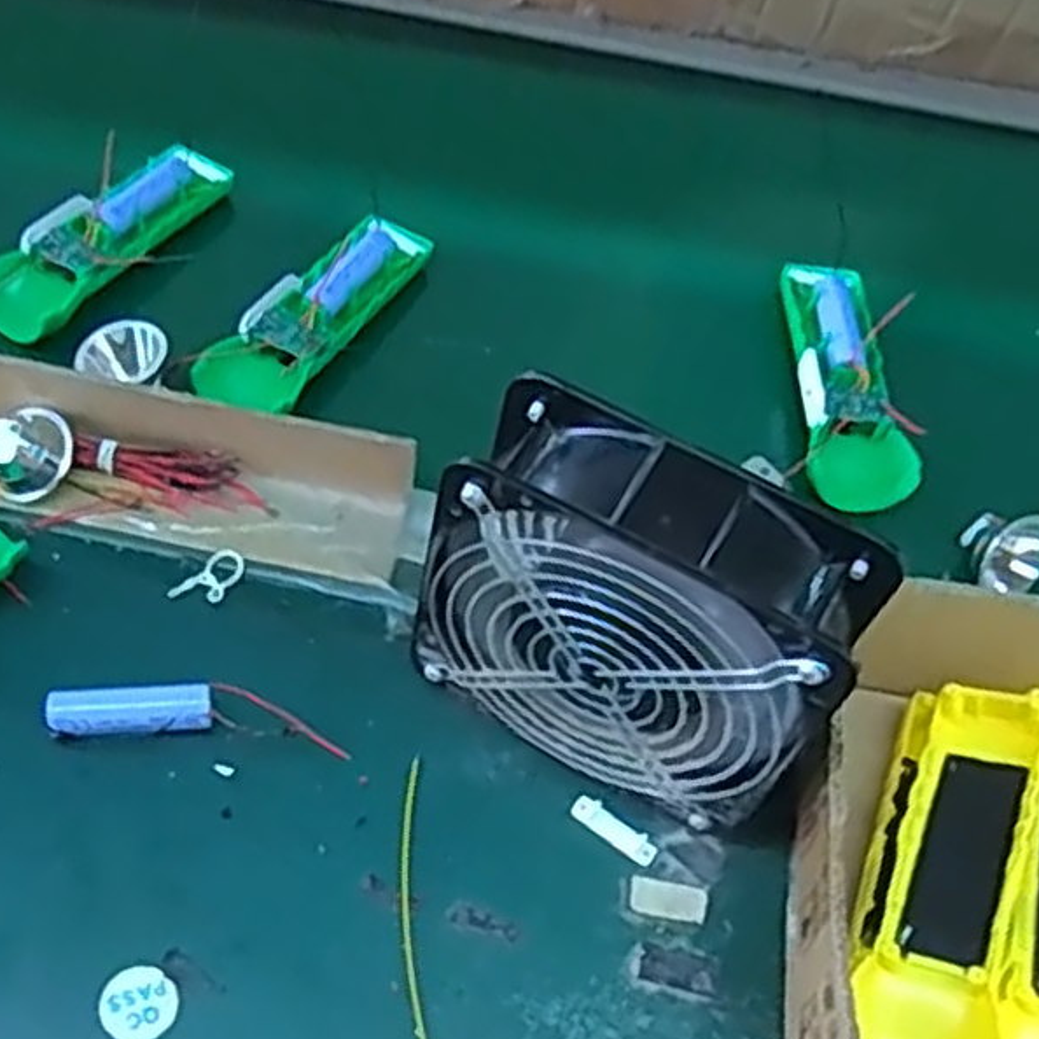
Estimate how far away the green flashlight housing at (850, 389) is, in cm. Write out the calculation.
Edges: (836, 267), (868, 515)
Physical size ≈ 12.9 cm
Size in the image = √((868 - 836)² + (515 - 267)²) = 250 px
Focal length ≈ 1200 px
Depth = focal length × physical size / size in the image = 1200 × 12.9 / 250 = 61.9 cm
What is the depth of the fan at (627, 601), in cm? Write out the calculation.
Edges: (437, 489), (847, 694)
Physical size ≈ 17.2 cm
Size in the image = √((847 - 437)² + (694 - 489)²) = 458 px
Depth = focal length × physical size / size in the image = 1200 × 17.2 / 458 = 45.1 cm
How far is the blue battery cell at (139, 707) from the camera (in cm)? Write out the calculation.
Edges: (43, 715), (213, 706)
Physical size ≈ 7.0 cm
Size in the image = √((213 - 43)² + (715 - 706)²) = 170 px
Depth = focal length × physical size / size in the image = 1200 × 7.0 / 170 = 49.4 cm
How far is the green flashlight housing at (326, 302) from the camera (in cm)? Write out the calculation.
Edges: (219, 403), (398, 225)
Physical size ≈ 12.9 cm
Size in the image = √((398 - 219)² + (403 - 225)²) = 252 px
Depth = focal length × physical size / size in the image = 1200 × 12.9 / 252 = 61.4 cm
